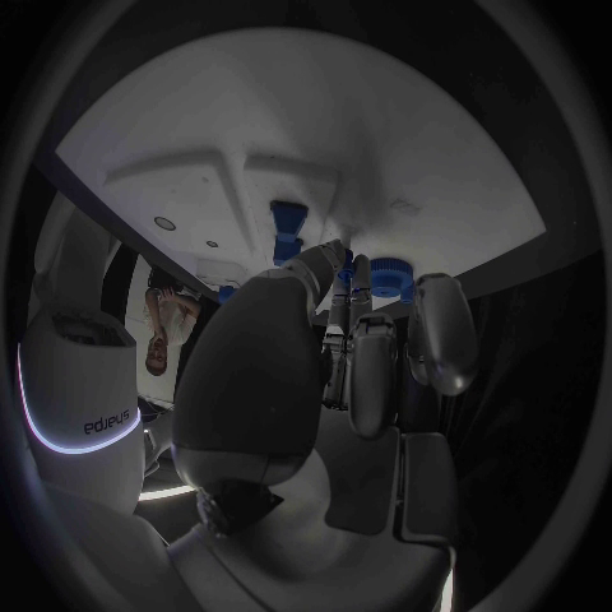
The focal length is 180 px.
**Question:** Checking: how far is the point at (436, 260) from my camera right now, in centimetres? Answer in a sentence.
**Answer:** From where the picture was taken, the point at (436, 260) is about 14.6 cm away.

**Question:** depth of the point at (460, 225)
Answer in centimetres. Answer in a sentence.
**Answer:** The range from the camera to the point at (460, 225) is 9.7 cm.

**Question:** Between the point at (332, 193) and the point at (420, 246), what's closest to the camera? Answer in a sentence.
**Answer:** The nearer to the camera, of the point at (332, 193) and the point at (420, 246), is the point at (332, 193).

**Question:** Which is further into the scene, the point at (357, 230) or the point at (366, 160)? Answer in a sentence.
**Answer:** Of the point at (357, 230) and the point at (366, 160), the one farther from the camera is the point at (357, 230).

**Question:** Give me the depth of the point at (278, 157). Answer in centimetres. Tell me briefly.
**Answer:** The point at (278, 157) is at a depth of 8.2 cm.

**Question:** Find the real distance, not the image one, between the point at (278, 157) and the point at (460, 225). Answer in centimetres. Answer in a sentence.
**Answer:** Measured in 3D, the distance from the point at (278, 157) to the point at (460, 225) is 13.4 cm.

